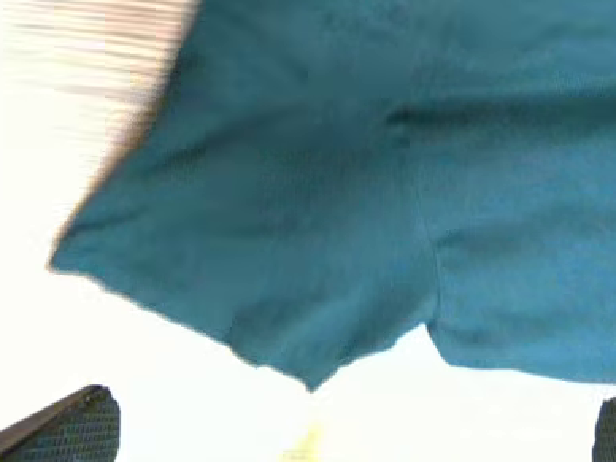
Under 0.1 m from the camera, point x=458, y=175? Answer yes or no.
No.
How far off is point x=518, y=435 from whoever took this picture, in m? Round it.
Approx. 0.31 m.
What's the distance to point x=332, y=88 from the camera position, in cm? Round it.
Approx. 21 cm.
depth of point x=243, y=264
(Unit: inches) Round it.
Approx. 10 in.
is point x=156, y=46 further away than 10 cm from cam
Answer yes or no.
Yes.
